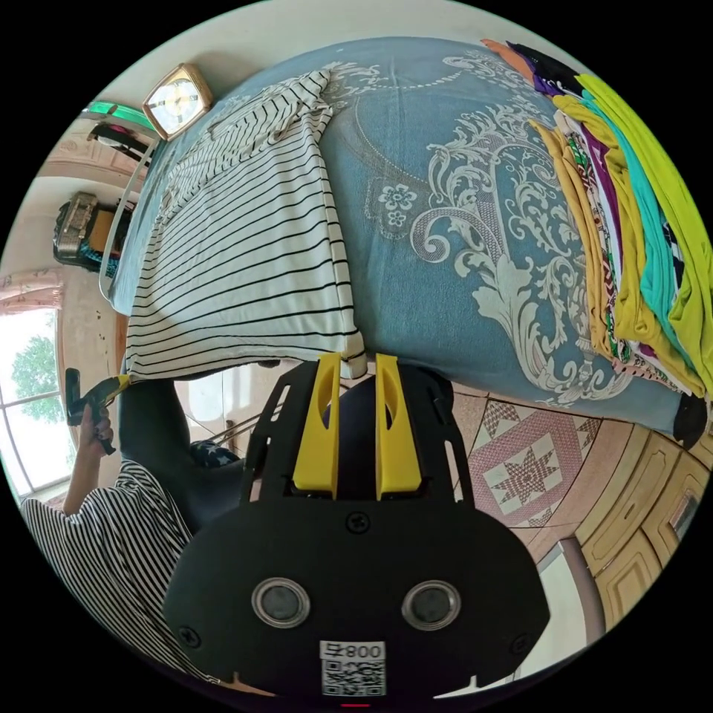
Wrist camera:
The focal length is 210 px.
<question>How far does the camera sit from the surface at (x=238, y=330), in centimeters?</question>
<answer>Roughly 29.2cm.</answer>
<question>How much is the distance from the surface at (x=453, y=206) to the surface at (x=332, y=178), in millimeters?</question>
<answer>Roughly 178mm.</answer>
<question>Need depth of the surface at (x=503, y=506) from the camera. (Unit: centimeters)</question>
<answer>Approximately 80.8cm.</answer>
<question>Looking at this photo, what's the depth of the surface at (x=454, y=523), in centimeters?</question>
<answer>I'd estimate 4.3cm.</answer>
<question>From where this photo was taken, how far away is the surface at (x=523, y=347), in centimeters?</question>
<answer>18.6cm or so.</answer>
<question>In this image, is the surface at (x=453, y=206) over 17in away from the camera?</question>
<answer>no</answer>
